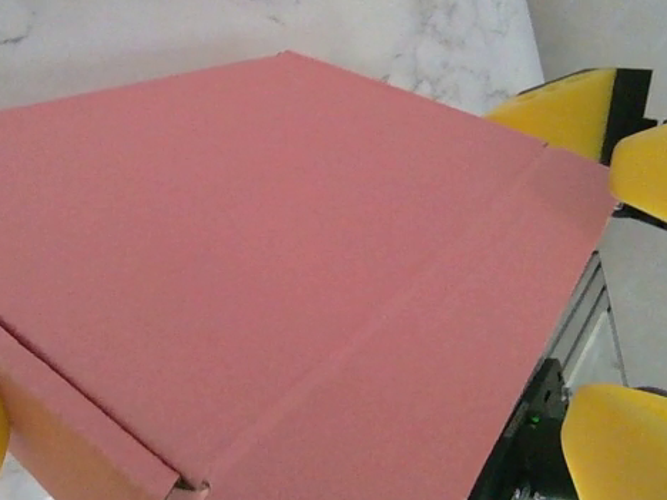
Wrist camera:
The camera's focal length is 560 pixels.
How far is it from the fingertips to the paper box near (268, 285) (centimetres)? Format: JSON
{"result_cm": 2.4}
